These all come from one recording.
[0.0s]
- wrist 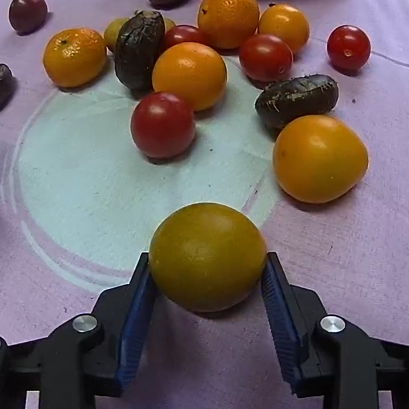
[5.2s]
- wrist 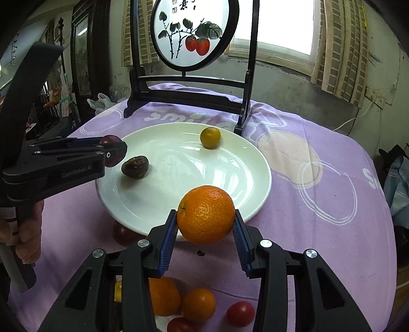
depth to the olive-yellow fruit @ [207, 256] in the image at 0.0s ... 0.096 m
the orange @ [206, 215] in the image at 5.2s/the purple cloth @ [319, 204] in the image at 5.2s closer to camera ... the orange
